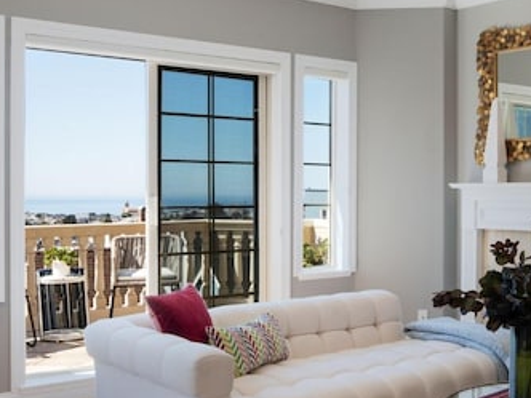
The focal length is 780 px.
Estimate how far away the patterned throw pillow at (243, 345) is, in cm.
362.9
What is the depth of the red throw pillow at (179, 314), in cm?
340.8
